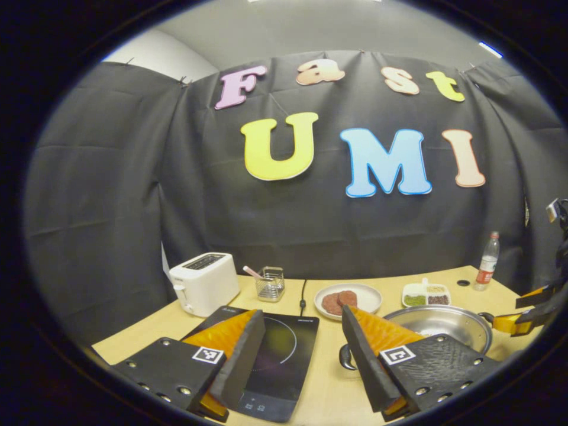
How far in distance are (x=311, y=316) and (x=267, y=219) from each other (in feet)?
1.52

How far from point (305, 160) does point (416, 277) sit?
71.4 cm

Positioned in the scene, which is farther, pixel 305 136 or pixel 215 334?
pixel 305 136

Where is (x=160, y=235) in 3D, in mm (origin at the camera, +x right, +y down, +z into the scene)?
(-662, 128, 848)

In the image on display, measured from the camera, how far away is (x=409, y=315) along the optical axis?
298mm

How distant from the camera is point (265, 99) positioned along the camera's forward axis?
79.0 cm

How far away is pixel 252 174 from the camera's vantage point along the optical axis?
0.79 meters

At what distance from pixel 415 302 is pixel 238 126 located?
3.501 ft

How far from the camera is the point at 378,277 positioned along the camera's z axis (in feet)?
2.17

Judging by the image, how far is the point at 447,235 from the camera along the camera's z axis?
58.1cm

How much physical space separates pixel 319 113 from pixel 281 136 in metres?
0.20

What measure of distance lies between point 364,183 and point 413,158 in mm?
264

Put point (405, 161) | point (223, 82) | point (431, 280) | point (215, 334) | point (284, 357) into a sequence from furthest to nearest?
point (223, 82), point (405, 161), point (431, 280), point (284, 357), point (215, 334)

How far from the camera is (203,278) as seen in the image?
0.47 meters

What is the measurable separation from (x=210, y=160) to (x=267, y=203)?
0.39 m

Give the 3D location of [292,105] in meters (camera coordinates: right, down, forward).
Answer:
(0.026, -0.570, 0.754)

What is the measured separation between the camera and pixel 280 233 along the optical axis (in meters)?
0.77

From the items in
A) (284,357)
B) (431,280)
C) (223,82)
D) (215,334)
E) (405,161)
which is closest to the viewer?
(215,334)

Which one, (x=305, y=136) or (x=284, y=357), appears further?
(x=305, y=136)

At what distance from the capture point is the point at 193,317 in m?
0.45

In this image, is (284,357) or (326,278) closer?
(284,357)

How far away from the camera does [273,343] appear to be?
0.30 m

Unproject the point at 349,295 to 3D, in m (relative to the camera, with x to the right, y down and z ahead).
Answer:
(0.201, 0.296, 0.518)
